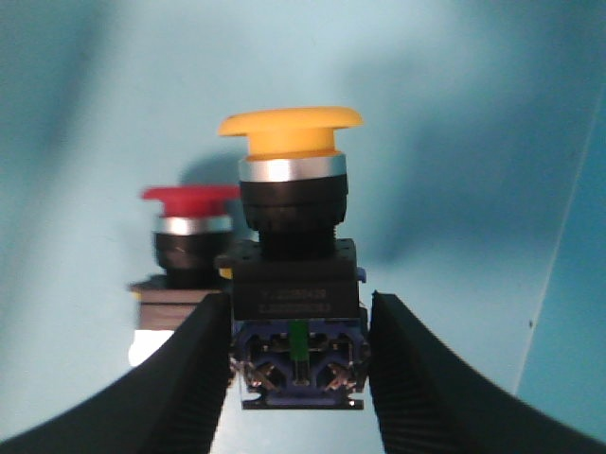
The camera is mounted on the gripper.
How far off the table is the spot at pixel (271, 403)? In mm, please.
About 94 millimetres.
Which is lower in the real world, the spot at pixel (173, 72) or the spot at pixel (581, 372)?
The spot at pixel (173, 72).
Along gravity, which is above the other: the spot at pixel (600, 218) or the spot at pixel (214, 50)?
The spot at pixel (600, 218).
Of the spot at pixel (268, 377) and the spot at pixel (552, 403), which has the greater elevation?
The spot at pixel (268, 377).
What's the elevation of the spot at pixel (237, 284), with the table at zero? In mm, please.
About 96 millimetres.
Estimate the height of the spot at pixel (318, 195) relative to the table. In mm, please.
About 92 millimetres.
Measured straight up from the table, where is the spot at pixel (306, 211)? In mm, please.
About 92 millimetres.
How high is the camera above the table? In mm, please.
About 210 millimetres.
